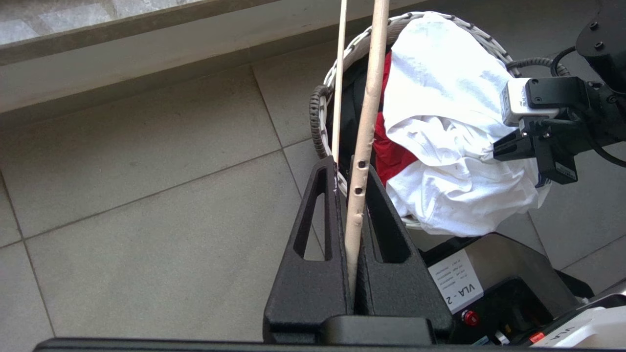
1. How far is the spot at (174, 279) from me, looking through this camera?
About 723 mm.
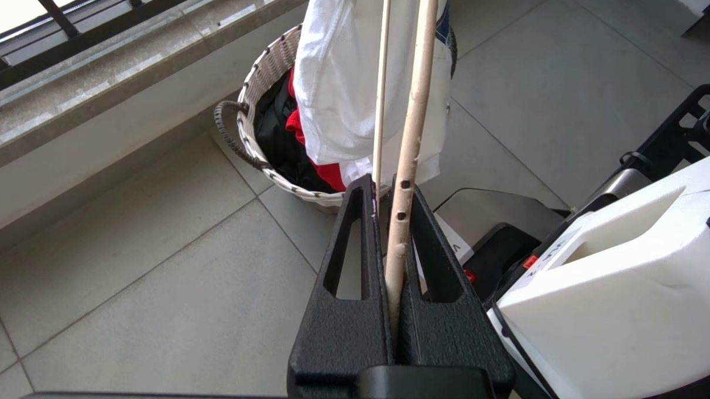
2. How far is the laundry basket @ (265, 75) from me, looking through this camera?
About 701 mm.
